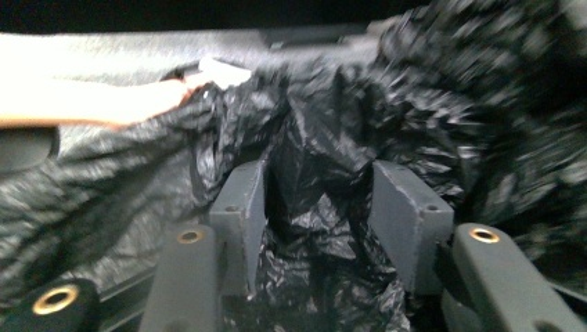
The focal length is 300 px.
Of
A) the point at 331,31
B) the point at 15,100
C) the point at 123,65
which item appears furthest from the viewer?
the point at 331,31

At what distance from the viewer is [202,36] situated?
1440 mm

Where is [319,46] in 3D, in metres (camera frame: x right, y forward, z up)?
(0.138, 1.593, 0.633)

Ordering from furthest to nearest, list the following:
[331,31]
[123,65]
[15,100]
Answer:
[331,31]
[123,65]
[15,100]

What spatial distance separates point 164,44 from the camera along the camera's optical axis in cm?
135.2

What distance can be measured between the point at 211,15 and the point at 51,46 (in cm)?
65.6

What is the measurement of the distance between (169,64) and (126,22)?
0.705 feet

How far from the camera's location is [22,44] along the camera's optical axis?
3.915 feet

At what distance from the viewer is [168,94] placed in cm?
34.0

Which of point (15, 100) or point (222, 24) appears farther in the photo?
point (222, 24)

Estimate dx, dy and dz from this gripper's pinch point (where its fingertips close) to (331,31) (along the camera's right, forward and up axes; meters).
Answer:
(0.201, 1.523, 0.740)

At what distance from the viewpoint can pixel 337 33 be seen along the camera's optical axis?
164.7cm

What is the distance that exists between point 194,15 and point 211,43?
0.173 metres

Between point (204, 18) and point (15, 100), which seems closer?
point (15, 100)

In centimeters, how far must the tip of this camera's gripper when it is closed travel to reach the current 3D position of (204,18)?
140.6

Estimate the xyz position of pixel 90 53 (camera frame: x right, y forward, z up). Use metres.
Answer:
(-0.841, 1.241, 0.468)

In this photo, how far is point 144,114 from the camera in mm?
342

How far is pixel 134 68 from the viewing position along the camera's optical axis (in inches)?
48.82

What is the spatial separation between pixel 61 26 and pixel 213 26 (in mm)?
580

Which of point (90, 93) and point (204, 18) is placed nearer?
point (90, 93)

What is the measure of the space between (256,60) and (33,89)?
1.213m

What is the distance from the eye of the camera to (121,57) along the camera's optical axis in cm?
126.1

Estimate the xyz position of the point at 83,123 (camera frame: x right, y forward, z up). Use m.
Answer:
(-0.237, 0.338, 0.047)

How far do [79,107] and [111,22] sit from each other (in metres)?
1.104

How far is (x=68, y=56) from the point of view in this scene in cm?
121.2

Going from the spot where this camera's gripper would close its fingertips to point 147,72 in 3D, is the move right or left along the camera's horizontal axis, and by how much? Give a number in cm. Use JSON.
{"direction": "left", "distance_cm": 61.1}
